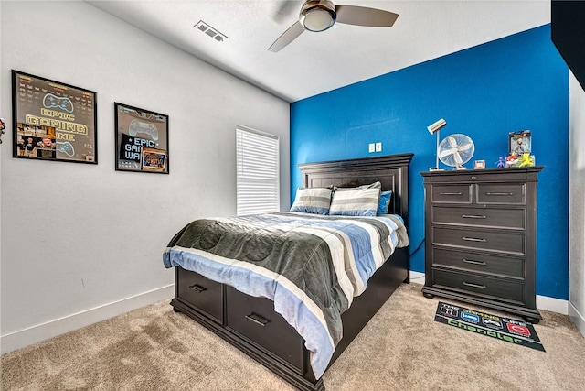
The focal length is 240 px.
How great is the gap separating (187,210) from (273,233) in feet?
4.97

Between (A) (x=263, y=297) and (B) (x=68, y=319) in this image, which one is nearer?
(A) (x=263, y=297)

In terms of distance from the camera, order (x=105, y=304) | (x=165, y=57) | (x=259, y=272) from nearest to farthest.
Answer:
(x=259, y=272) < (x=105, y=304) < (x=165, y=57)

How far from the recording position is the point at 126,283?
7.36 feet

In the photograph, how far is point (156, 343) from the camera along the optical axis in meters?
1.73

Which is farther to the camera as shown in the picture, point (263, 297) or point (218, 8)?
point (218, 8)

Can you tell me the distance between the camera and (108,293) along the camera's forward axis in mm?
2129

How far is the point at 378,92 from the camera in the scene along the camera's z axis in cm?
324

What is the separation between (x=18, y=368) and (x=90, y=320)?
51 cm

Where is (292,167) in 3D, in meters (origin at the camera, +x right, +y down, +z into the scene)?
(-0.01, -0.50, 4.25)

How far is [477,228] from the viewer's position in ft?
7.29

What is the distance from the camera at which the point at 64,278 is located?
190 centimetres

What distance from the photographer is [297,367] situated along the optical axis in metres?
1.34

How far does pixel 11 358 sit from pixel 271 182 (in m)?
3.07

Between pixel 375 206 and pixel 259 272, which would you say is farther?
pixel 375 206

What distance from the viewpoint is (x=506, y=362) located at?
1.51m

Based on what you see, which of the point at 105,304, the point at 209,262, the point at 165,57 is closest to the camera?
the point at 209,262

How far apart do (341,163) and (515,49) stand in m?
2.08

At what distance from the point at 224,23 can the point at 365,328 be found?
290 centimetres

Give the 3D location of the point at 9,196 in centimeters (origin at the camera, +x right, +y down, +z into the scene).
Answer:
(-197, 1, 169)

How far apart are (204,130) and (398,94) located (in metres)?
2.46

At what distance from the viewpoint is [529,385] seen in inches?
52.2

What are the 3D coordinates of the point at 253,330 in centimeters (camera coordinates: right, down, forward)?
(-25, 87, 156)
